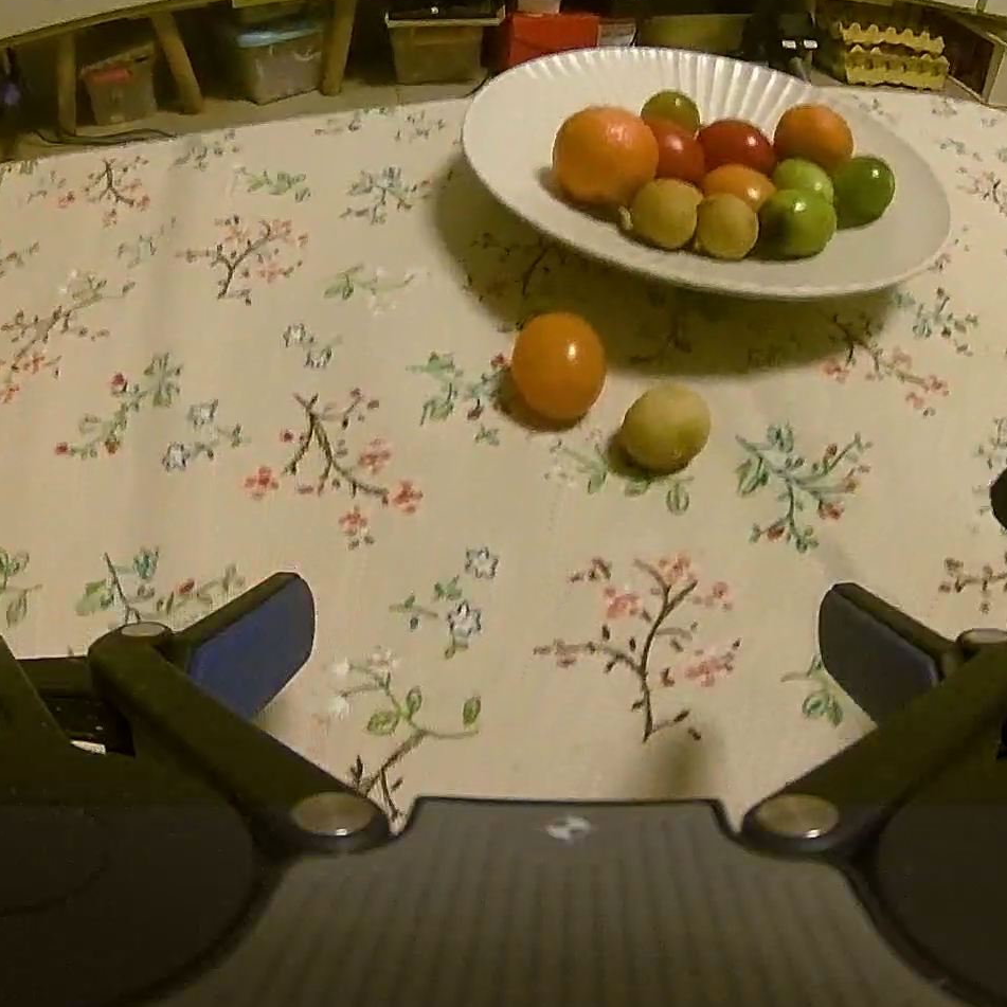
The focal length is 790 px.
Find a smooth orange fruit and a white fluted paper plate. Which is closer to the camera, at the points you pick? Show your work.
Smooth orange fruit: at (558, 364), depth: about 24.1 cm
White fluted paper plate: at (511, 121), depth: about 32.6 cm
Compare the depths: 24.1 < 32.6
Closer to the camera: smooth orange fruit
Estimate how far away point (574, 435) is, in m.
0.25
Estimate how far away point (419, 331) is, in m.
0.27
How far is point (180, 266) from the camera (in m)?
0.28
